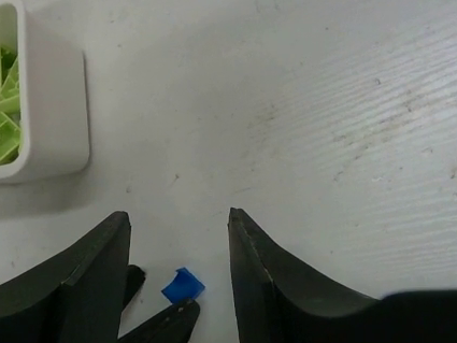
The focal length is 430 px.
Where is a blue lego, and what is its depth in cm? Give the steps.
Pixel: (185, 287)
Endpoints: (169, 301), (194, 276)
Apparent size = √((194 - 169)² + (301 - 276)²) = 35 px
True size ≈ 1.9 cm
Distance from the camera = focal length × true size / apparent size = 430 × 1.9 / 35 = 23.3 cm
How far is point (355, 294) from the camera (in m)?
0.077
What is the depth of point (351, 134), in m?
0.200
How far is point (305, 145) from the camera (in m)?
0.209
